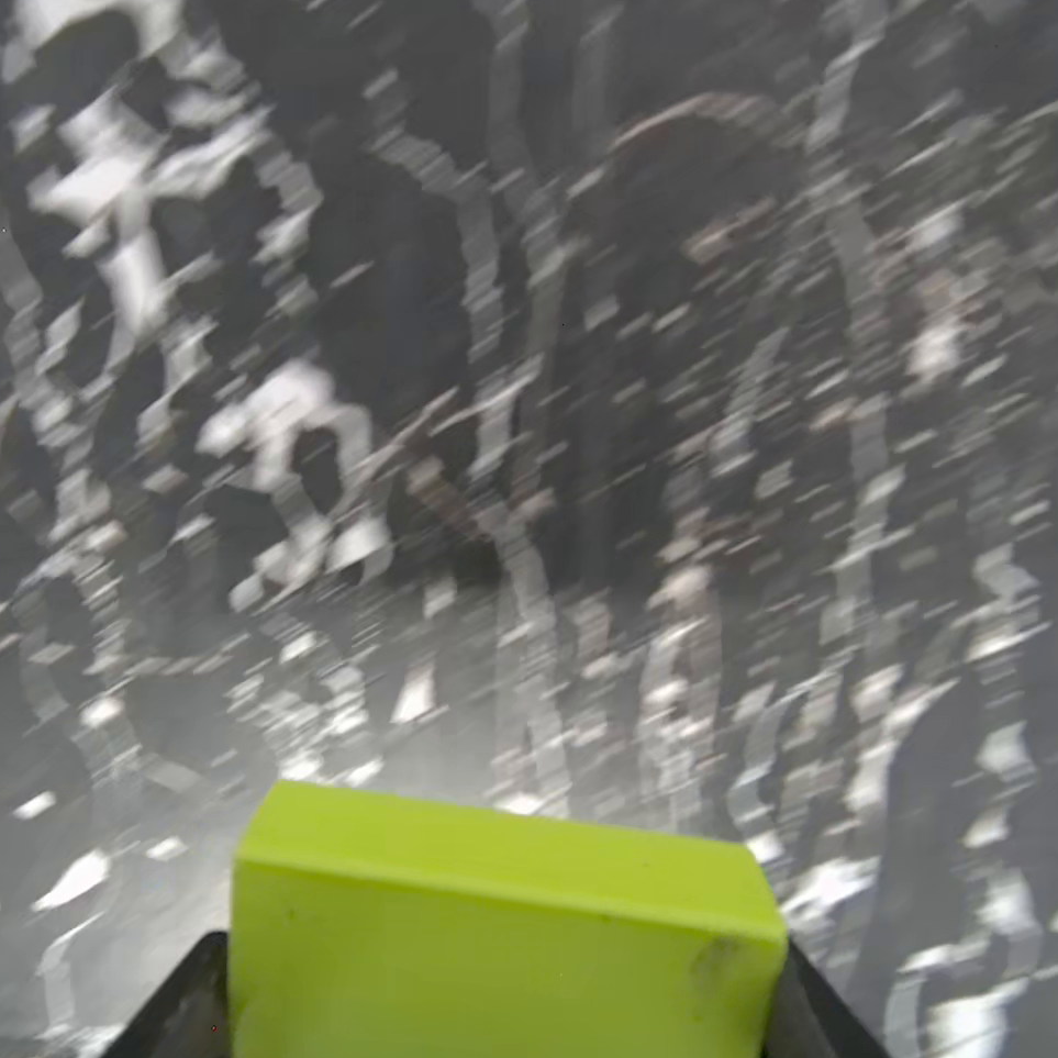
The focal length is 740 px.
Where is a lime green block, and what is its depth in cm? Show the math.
Location: (472, 960)
Endpoints: (231, 922), (769, 1003)
Apparent size = √((769 - 231)² + (1003 - 922)²) = 544 px
True size ≈ 5.7 cm
Depth = focal length × true size / apparent size = 740 × 5.7 / 544 = 7.8 cm
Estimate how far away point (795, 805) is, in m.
0.16
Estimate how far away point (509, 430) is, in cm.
15.0
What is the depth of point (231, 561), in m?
0.15
